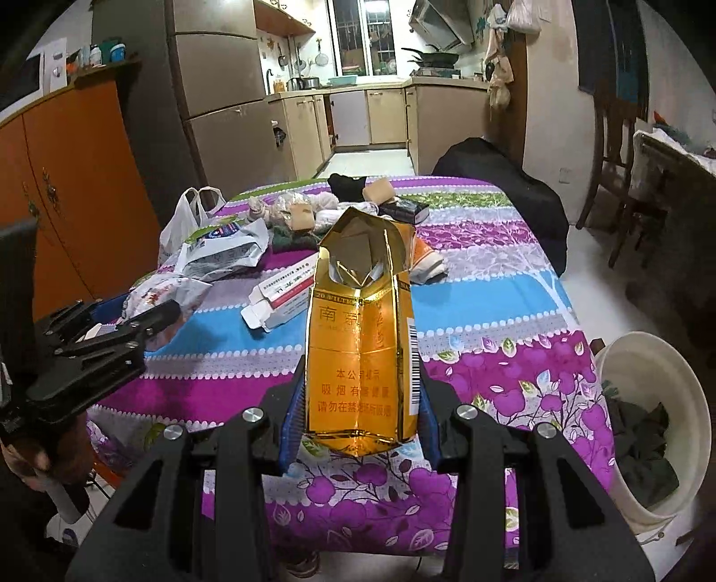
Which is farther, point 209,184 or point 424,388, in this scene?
point 209,184

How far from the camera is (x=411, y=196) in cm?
44.2

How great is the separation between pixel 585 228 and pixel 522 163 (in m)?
0.653

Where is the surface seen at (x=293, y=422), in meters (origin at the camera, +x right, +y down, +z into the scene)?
(-0.021, 0.040, 0.079)

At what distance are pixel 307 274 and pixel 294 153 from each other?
5.616 feet

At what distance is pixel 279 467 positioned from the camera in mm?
62

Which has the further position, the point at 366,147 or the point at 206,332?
the point at 366,147

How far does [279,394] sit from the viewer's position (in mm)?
89

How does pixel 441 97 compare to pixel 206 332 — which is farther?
pixel 441 97

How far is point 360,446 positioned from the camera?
0.096 metres

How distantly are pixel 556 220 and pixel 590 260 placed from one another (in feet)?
1.150

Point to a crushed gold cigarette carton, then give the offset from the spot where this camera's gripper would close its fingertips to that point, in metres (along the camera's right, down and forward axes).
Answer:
(358, 349), offset (-0.002, -0.014, -0.017)

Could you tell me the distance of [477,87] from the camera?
1138mm

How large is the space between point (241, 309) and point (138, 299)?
0.402 ft

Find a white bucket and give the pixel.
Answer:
(645, 359)

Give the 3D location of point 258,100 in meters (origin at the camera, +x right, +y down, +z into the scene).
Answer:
(-0.470, -0.902, 0.970)

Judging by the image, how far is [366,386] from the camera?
0.104 meters

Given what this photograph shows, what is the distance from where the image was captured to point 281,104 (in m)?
1.348

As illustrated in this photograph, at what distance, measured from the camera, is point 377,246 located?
0.123 m
